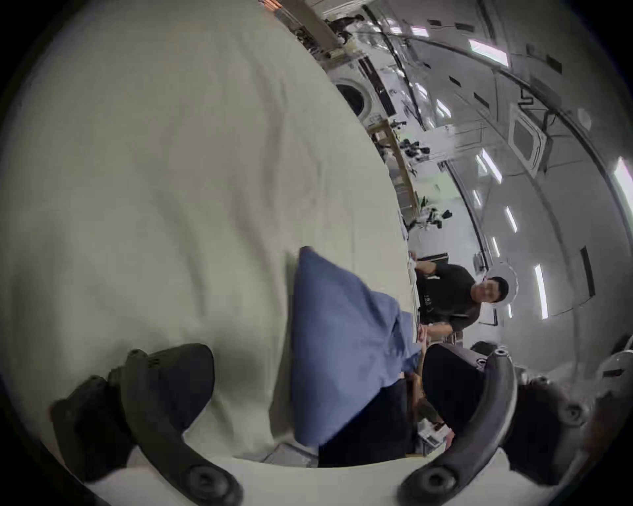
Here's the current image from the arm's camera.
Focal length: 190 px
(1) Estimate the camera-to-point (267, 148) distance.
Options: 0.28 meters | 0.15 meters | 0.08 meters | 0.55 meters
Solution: 0.15 meters
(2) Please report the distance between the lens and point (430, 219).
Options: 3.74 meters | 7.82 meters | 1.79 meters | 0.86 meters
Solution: 3.74 meters
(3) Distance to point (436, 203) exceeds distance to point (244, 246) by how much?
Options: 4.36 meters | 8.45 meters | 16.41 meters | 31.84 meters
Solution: 4.36 meters
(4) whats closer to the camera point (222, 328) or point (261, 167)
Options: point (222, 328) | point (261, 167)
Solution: point (222, 328)
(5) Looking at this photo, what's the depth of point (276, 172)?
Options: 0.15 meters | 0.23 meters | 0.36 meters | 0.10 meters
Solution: 0.15 meters
